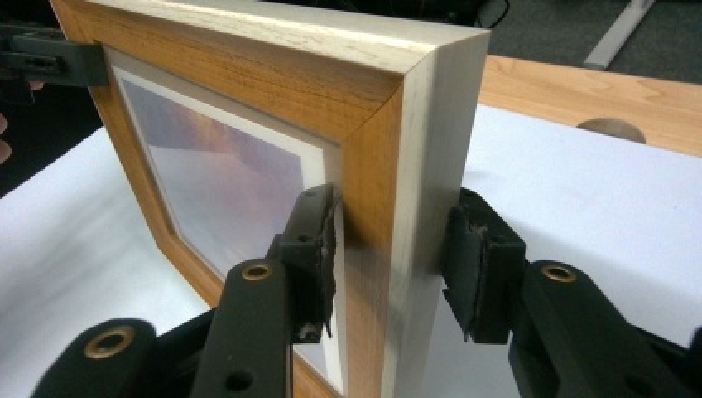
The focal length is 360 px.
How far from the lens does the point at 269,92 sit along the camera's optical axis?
0.109 m

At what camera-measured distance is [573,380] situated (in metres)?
0.050

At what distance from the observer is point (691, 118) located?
0.277 m

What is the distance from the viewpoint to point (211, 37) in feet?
0.395

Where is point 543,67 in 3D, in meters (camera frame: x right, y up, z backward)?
(0.193, 0.131, -0.358)

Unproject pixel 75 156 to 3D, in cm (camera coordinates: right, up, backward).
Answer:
(-35.4, 5.4, -46.0)

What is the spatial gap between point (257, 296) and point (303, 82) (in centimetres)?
5.6

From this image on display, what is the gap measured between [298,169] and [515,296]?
0.075 metres

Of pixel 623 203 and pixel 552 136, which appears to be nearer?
pixel 623 203

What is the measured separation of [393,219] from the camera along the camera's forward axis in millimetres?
85

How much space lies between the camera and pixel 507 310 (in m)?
0.076

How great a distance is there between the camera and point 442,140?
0.253ft

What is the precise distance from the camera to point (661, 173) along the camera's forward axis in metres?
0.236

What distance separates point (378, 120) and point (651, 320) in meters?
0.203

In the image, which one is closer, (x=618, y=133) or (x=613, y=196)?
(x=613, y=196)

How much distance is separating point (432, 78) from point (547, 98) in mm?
320

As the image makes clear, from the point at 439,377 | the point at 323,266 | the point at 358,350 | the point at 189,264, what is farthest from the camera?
the point at 189,264

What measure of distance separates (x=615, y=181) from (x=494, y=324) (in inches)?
8.76

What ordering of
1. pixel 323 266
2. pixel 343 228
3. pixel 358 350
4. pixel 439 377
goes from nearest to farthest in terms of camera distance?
pixel 323 266
pixel 343 228
pixel 358 350
pixel 439 377

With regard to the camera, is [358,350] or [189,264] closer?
[358,350]

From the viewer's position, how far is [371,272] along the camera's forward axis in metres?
0.097

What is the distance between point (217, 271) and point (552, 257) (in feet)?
0.712

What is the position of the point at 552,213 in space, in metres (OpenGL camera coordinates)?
(0.135, -0.010, -0.239)
